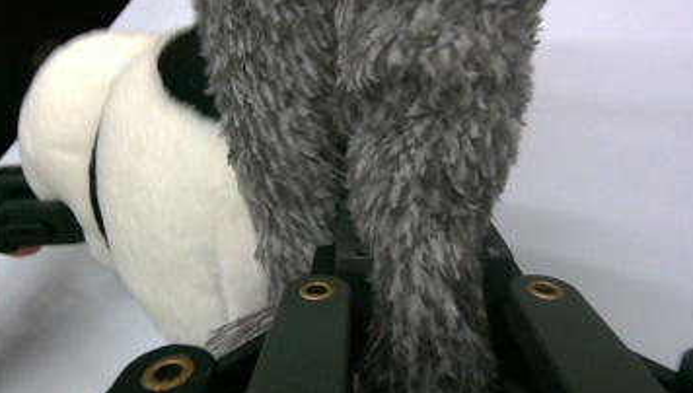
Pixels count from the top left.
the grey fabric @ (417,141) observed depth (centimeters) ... 7.6
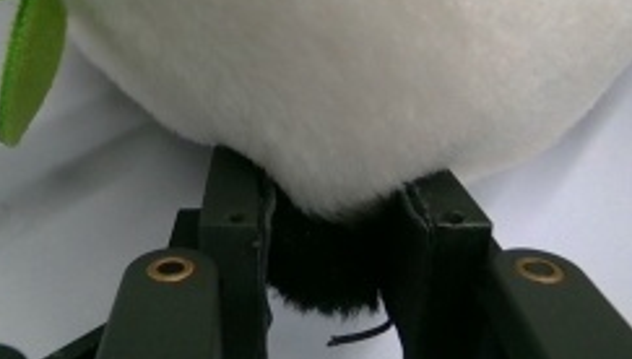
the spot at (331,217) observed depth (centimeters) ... 9.4
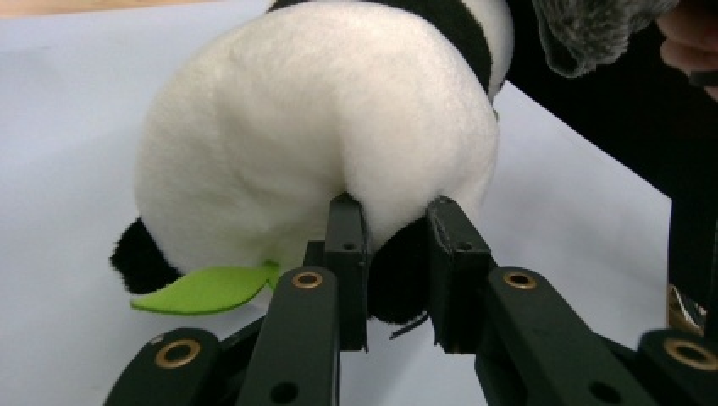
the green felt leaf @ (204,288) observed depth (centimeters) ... 11.6
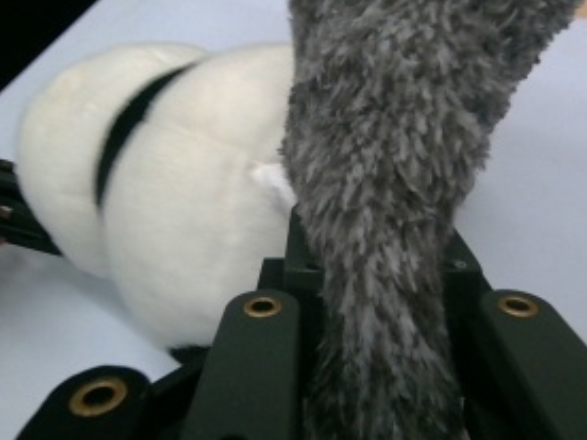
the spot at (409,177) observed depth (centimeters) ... 7.4
